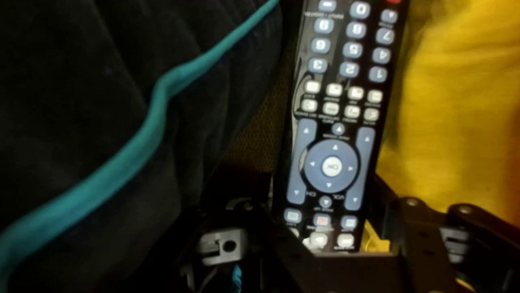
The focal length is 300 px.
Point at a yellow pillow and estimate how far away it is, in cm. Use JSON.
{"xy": [459, 122], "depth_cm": 14.0}
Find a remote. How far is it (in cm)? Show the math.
Position in the image: (331, 162)
Opposite edges: (288, 114), (383, 129)
Span in pixels = √((383 − 288)² + (129 − 114)²) = 96 px
Real span ≈ 4.7 cm
Depth = focal length × real span / span in pixels = 300 × 4.7 / 96 = 14.7 cm
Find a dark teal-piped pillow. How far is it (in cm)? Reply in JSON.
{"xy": [102, 105], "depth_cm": 6.8}
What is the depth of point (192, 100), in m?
0.10
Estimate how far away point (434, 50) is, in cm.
13.2
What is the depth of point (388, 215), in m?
0.14
